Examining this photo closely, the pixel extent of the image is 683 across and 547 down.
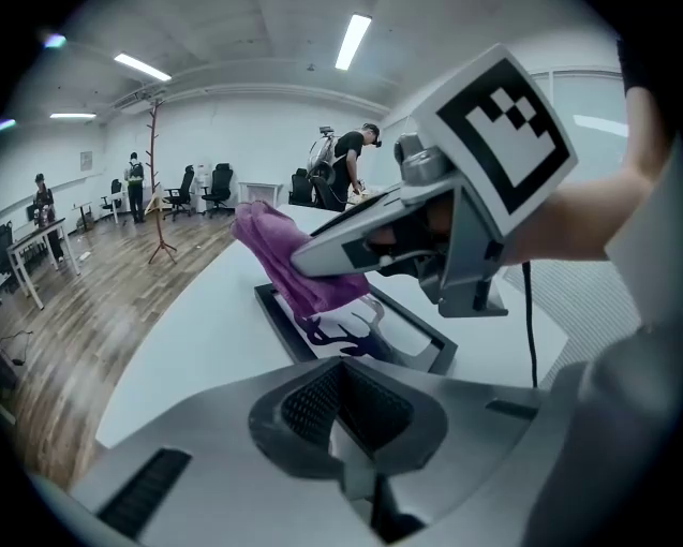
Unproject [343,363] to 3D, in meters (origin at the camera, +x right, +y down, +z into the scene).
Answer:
(0.001, 0.047, 0.079)

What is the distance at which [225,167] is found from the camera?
288.9cm

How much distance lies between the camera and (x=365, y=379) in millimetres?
62

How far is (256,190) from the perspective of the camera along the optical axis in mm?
3320

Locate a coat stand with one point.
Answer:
[153,159]

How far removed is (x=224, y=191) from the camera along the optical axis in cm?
306.5

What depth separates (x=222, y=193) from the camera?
120.70 inches

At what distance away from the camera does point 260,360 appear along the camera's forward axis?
0.398ft

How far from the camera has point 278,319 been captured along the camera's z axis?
0.154 meters

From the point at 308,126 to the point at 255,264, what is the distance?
414.0cm

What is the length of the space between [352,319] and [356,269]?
0.083 metres

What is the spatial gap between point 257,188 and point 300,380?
14.082 feet

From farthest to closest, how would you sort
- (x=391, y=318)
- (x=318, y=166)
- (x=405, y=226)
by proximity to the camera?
(x=318, y=166) > (x=391, y=318) > (x=405, y=226)

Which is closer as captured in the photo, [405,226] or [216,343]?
[405,226]

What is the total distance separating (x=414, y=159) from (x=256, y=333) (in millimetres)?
195

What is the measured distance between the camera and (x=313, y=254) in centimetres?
12.5

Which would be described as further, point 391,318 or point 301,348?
point 391,318

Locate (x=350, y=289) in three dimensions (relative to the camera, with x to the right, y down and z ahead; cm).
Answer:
(0.7, 1.3, 13.8)
